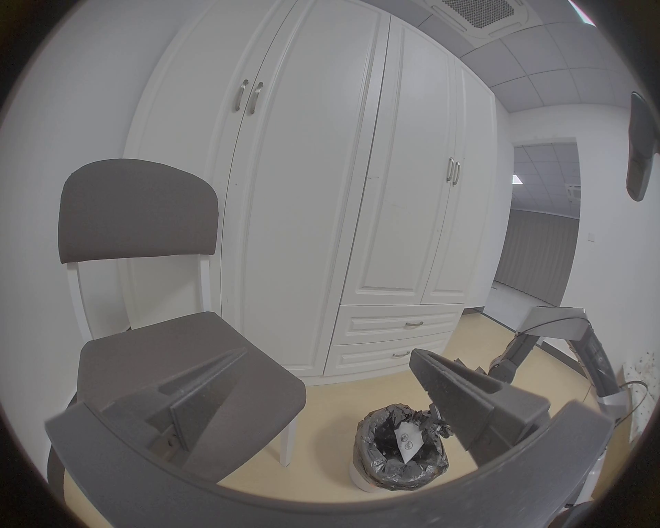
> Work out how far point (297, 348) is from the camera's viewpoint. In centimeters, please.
63.5 centimeters
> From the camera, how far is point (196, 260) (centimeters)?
45.6 centimeters
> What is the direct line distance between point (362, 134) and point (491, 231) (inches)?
80.6 inches
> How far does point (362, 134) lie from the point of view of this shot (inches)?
18.9 inches
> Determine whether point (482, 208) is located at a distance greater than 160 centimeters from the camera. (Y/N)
N
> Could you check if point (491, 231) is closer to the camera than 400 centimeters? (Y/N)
Y
